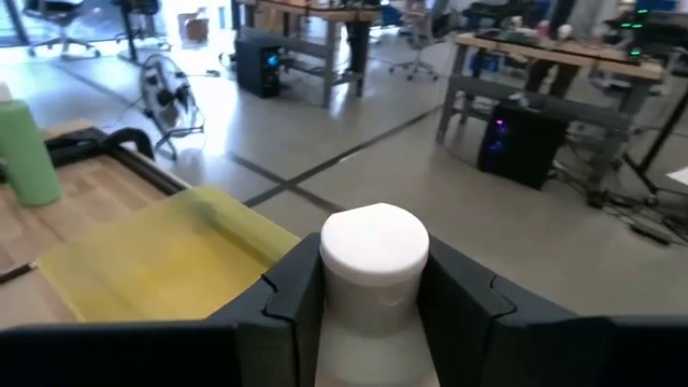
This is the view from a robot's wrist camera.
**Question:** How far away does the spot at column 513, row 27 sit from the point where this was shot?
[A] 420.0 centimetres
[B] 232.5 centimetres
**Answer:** B

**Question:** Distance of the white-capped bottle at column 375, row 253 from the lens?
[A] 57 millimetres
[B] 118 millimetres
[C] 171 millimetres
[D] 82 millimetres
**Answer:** D

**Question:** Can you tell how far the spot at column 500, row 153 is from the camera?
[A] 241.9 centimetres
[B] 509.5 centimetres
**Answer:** A

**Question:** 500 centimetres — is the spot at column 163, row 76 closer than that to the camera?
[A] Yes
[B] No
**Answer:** A

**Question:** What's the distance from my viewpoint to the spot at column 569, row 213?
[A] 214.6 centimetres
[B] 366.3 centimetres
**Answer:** A

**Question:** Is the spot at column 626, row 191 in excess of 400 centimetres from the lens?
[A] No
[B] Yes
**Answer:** A

